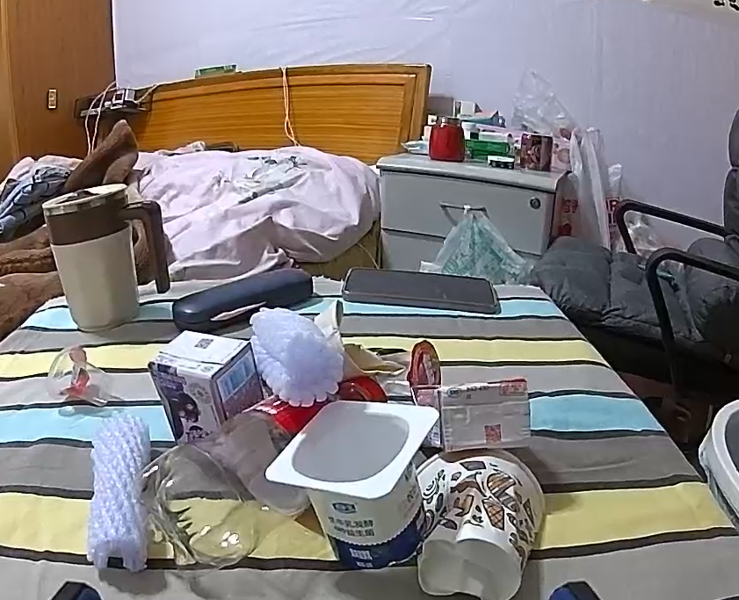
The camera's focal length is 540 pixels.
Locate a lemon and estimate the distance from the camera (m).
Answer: I'd need a view that shows the lemon, and this one doesn't.
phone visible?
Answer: yes
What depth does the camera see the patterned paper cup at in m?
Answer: Its depth is about 0.217 m.
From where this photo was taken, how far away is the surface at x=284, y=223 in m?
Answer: Approximately 1.074 m.
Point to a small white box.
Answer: x=485, y=414
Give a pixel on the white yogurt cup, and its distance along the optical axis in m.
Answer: x=361, y=481, 0.201 m
